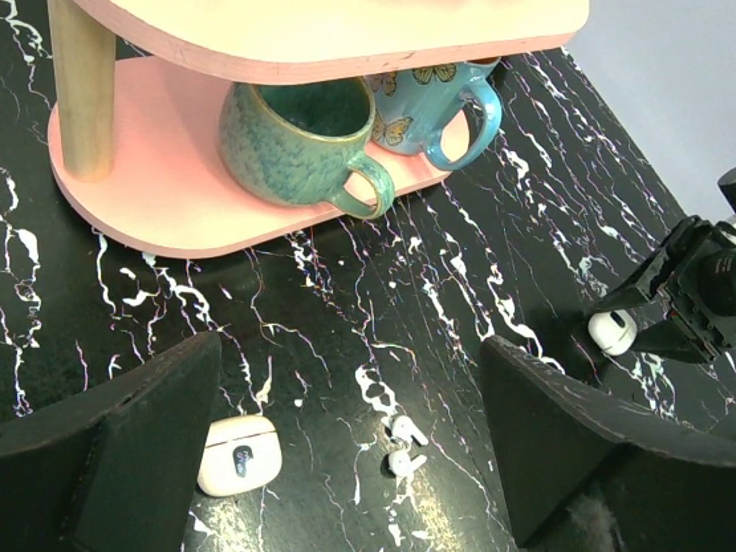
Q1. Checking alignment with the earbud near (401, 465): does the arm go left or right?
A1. Right, judging by the image.

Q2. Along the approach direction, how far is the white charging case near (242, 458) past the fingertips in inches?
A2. 1.5 inches in the pointing direction.

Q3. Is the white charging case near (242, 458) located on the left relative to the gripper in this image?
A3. Yes

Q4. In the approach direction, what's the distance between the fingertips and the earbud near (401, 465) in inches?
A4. I'd say 2.2 inches.

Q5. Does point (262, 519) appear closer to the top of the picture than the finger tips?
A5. No.

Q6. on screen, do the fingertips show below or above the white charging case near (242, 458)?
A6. In the image, the fingertips are above the white charging case near (242, 458).

